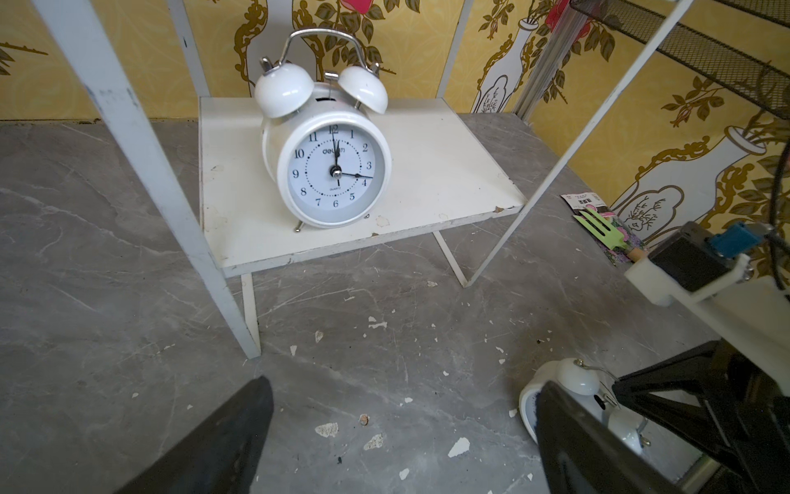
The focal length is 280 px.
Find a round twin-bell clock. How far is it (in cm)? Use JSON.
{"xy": [327, 158], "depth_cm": 17.5}
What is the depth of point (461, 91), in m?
0.73
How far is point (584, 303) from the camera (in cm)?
43.7
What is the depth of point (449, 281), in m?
0.41
